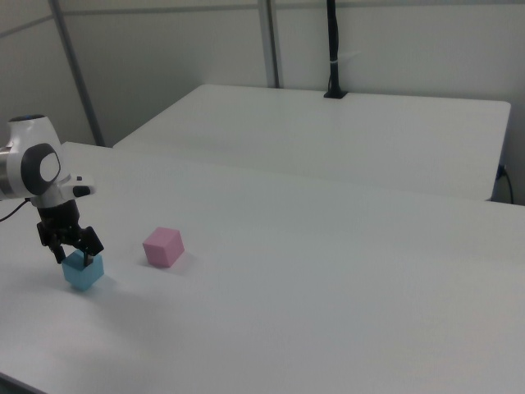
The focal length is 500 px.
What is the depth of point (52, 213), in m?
1.02
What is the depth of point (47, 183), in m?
0.91
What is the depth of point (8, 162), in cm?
87.1
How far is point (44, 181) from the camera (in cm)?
90.5
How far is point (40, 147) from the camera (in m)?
0.92
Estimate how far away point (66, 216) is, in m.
1.03
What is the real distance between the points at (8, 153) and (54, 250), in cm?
30.5
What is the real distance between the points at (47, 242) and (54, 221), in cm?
11.7
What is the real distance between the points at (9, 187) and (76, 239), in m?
0.22
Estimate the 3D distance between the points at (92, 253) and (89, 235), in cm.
3.9
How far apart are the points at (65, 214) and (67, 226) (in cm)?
3.3
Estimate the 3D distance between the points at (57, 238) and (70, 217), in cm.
7.4
